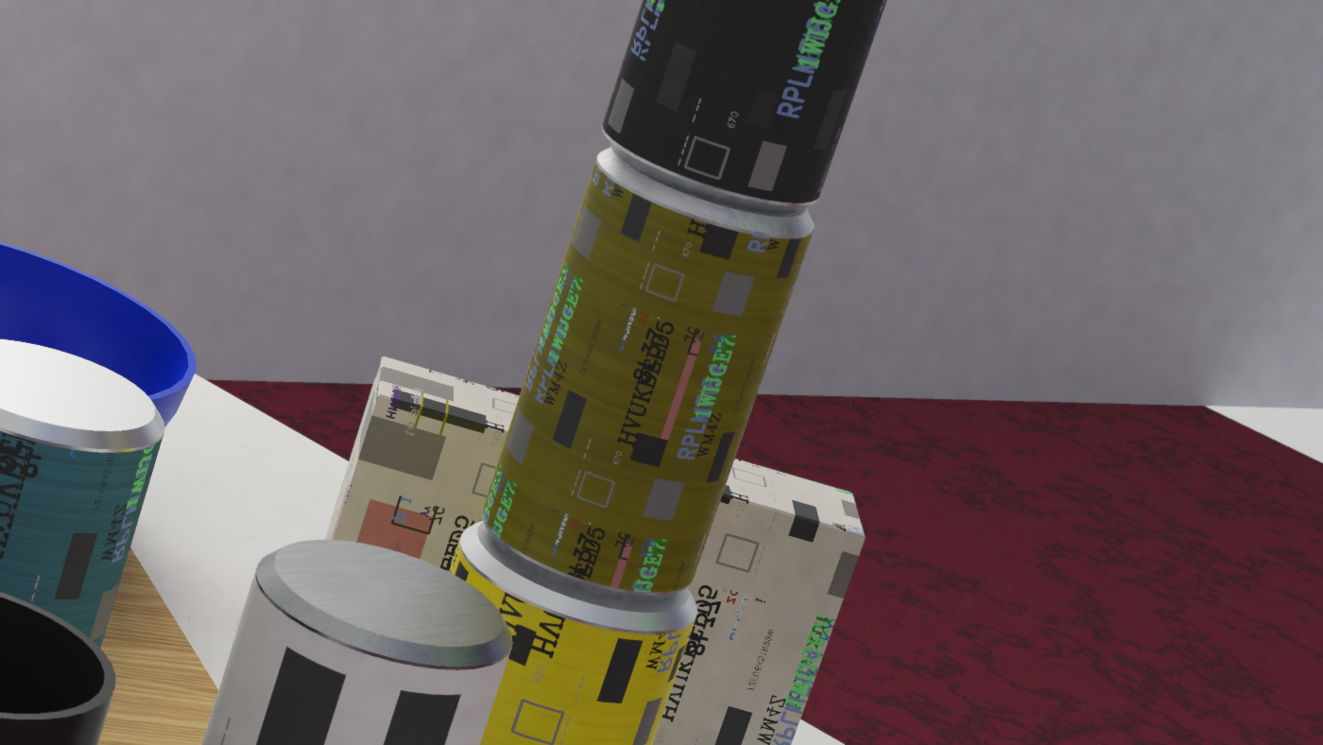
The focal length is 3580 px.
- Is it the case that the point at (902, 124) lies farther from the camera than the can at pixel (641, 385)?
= yes
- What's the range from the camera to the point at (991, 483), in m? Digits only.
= 4.97
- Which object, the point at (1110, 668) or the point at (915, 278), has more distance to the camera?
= point at (915, 278)
